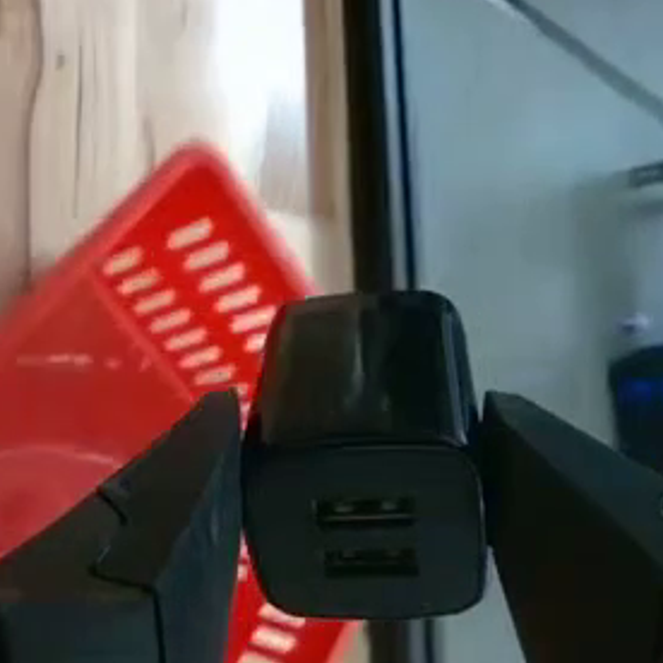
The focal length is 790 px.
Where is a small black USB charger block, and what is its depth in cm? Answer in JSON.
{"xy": [366, 426], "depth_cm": 9.9}
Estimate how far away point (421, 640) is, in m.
0.281
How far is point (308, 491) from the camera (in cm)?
10.0
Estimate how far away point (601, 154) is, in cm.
256.2
